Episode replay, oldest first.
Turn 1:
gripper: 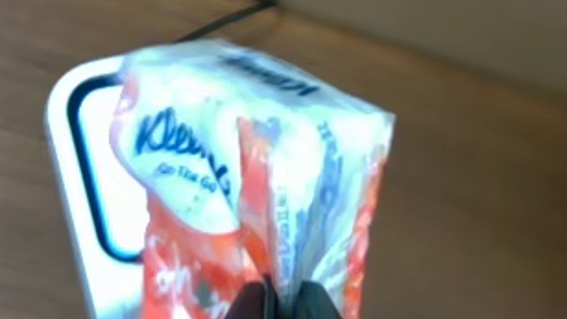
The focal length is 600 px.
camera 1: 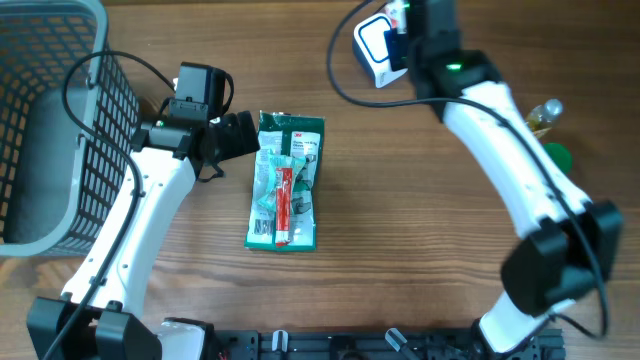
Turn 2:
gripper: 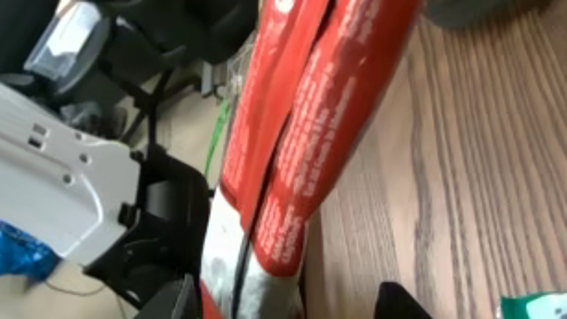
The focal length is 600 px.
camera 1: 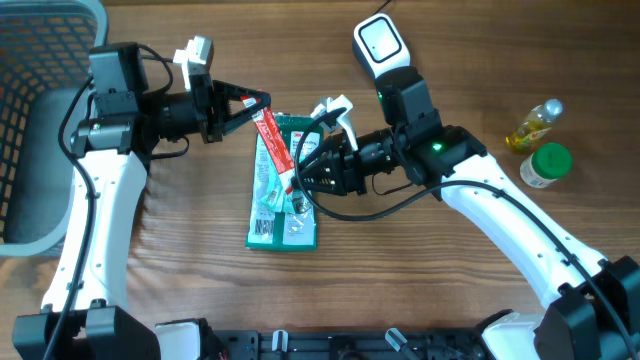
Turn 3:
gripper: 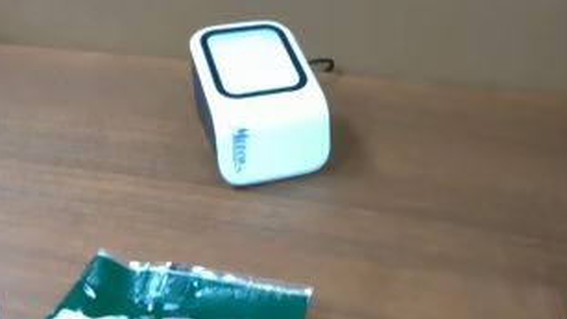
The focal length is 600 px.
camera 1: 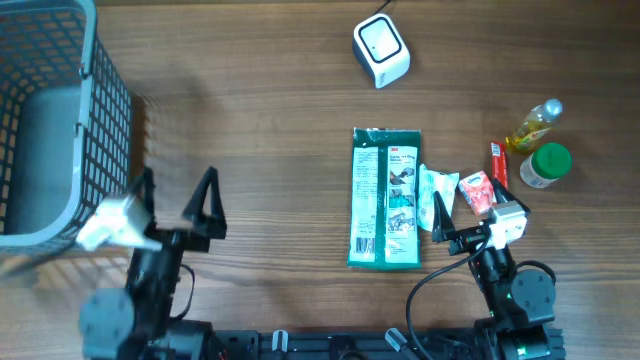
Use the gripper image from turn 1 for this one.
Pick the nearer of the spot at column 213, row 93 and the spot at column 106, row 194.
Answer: spot at column 213, row 93
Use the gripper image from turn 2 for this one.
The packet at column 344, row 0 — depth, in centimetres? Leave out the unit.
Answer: 6.2
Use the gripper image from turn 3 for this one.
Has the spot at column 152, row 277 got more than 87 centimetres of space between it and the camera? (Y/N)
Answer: N
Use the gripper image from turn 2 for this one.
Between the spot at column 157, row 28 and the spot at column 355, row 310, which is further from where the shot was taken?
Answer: spot at column 157, row 28
